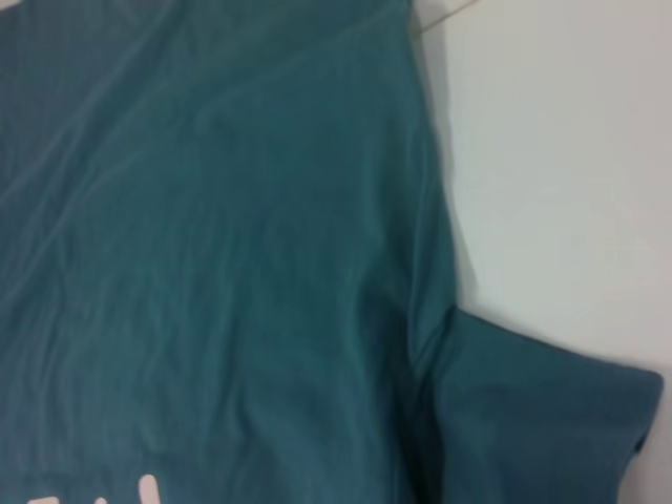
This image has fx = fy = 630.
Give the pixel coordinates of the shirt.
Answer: 210,263
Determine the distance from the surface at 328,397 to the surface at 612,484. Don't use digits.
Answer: One hundred fifteen millimetres.
